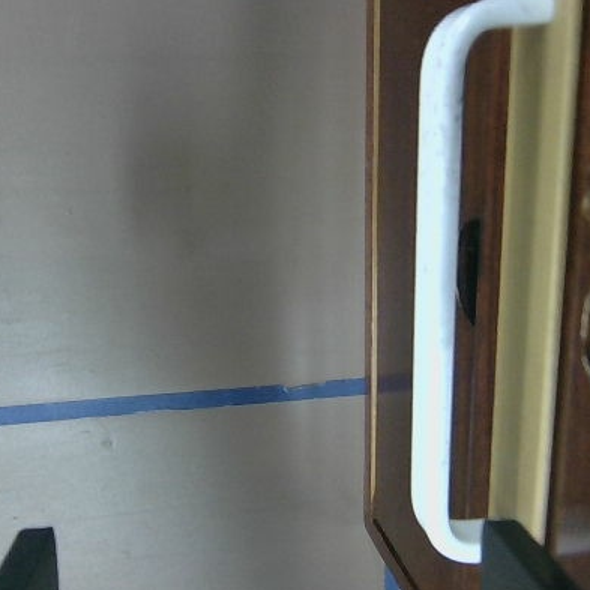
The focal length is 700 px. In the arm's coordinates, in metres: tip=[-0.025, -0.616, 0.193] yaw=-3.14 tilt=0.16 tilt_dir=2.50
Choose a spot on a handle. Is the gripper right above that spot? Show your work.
Handle: at (457, 538)
Spot straight below the gripper: (186, 323)
Error right in the picture ≈ 0.070 m
Error up in the picture ≈ -0.032 m
Picture right, in the arm's axes = (cos(yaw), sin(yaw)) = (cos(-3.14), sin(-3.14)) = (-1.000, -0.002)
Picture up, in the arm's axes = (-sin(yaw), cos(yaw)) = (0.002, -1.000)
Move = error right · picture right + error up · picture up = 0.070 · (-1.000, -0.002) + (-0.032) · (0.002, -1.000) = (-0.070, 0.032) m
Goal = tip + move = (-0.025, -0.616) + (-0.070, 0.032) = (-0.095, -0.584) m
Length of the move = √((-0.070)² + 0.032²) = 0.077 m
Lined up (within 0.02 m)? 0.077 ≥ 0.02, so no
